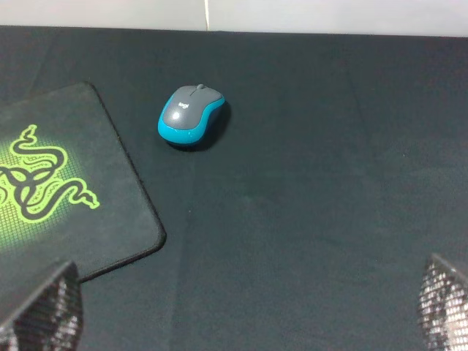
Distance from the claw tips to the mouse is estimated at 15.3 inches.
